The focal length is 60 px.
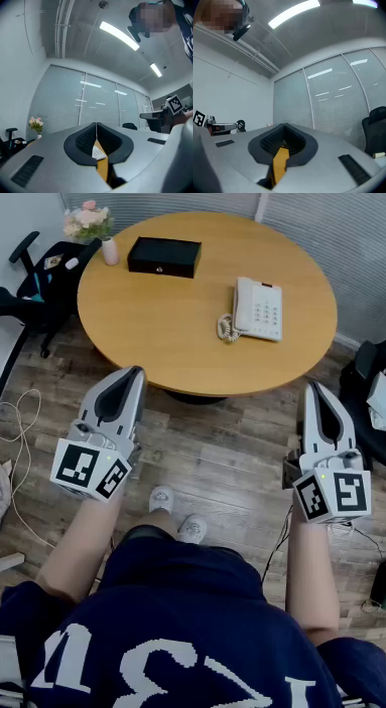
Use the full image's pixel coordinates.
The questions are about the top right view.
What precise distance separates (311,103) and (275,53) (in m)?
2.405

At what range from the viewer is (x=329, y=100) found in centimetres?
96.0

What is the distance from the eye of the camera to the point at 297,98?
52.12 inches

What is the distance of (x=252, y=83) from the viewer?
145.6 centimetres

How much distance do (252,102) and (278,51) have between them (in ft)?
7.343

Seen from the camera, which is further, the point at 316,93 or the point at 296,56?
the point at 296,56

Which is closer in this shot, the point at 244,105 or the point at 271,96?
the point at 244,105

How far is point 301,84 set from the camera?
135.9cm

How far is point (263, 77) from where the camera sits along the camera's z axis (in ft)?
6.108

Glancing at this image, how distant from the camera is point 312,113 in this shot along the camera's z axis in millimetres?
1066

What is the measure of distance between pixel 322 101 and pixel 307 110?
1.115ft

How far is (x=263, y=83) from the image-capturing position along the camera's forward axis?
181.9 centimetres

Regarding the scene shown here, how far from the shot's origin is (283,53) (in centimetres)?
205.7

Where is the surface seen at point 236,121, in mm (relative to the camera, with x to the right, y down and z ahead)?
(-1138, 565, 868)

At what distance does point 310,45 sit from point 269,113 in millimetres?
2627

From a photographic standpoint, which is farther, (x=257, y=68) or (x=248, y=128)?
(x=257, y=68)

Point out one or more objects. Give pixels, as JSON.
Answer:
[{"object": "black office chair", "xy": [378, 127]}]

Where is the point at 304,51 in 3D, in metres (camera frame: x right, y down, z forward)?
(0.517, -1.455, 1.568)
